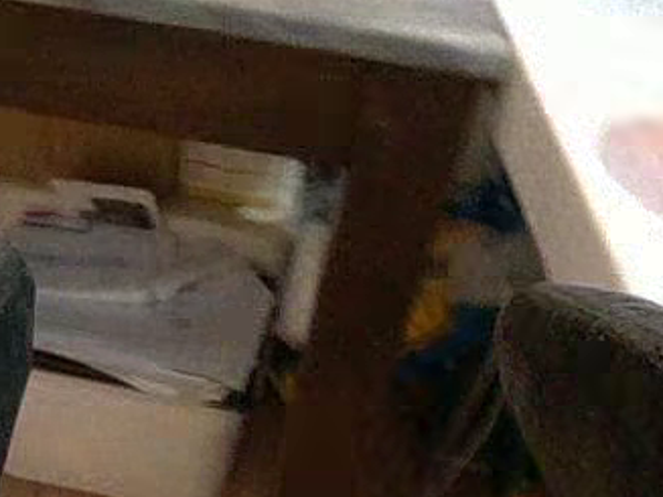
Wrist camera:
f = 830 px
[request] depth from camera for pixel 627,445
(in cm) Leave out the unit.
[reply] 8.3
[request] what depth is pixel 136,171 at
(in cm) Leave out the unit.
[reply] 101.2
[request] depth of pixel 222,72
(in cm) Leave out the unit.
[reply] 43.1
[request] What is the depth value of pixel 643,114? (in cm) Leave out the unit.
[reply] 37.1
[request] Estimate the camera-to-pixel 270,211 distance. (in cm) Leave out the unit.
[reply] 105.5
